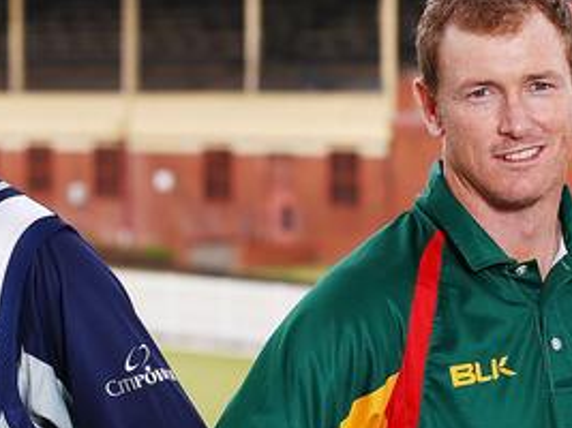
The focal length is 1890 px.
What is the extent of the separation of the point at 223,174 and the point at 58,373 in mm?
31778

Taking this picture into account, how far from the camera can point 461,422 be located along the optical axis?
3075 millimetres

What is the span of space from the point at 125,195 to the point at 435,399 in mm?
32780

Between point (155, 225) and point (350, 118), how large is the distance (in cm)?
440

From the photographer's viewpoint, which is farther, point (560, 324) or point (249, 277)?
point (249, 277)

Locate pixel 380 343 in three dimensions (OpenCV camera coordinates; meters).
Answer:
(0.15, 0.21, 3.03)

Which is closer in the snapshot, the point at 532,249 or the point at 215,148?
the point at 532,249

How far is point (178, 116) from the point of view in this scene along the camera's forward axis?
35292mm

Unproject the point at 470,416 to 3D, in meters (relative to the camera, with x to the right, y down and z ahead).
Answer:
(0.30, 0.33, 3.07)

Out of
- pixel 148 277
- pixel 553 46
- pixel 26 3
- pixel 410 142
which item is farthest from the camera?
pixel 26 3

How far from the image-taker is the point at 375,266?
3075 millimetres

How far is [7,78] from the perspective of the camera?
41.4 meters

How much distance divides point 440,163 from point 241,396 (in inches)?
21.7

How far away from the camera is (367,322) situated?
302cm

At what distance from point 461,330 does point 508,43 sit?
472 millimetres

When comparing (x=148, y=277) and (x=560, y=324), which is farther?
(x=148, y=277)

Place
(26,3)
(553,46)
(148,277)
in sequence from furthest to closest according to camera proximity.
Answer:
(26,3)
(148,277)
(553,46)

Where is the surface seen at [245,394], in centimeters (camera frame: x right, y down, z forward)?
(-7, 29, 303)

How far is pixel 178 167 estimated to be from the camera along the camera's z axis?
115 feet

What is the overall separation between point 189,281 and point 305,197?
11.4 meters

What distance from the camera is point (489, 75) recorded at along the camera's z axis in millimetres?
3083

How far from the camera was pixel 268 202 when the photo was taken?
34380mm

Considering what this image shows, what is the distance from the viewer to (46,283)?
3.02m
